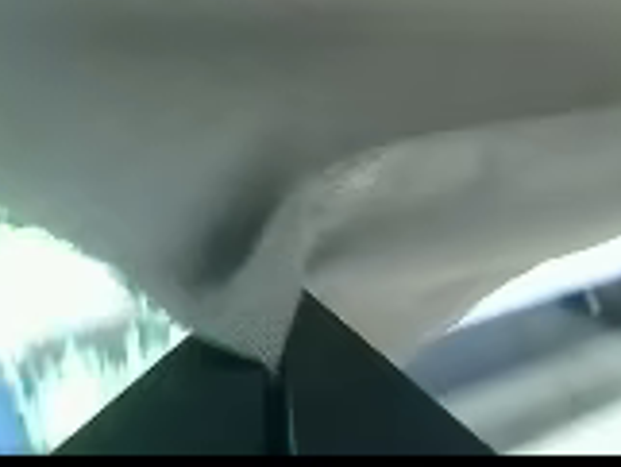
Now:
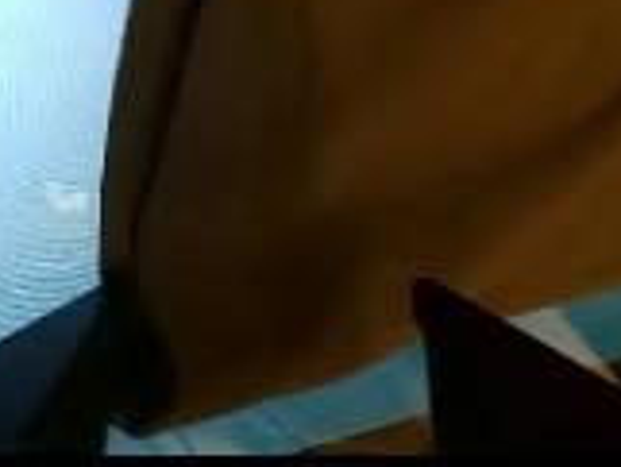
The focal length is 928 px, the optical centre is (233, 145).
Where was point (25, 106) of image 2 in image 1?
out of view
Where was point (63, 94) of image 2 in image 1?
out of view
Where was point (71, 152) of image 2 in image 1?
out of view
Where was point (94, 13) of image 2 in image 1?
out of view
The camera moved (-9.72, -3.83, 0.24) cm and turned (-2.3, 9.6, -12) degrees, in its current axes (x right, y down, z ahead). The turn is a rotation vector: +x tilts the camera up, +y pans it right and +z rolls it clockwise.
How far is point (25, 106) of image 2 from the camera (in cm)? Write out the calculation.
Match in image 1: out of view, so can't triangulate
Estimated depth ≈ 17.0 cm
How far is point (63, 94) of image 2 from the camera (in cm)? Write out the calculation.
Match in image 1: out of view, so can't triangulate
Estimated depth ≈ 17.4 cm
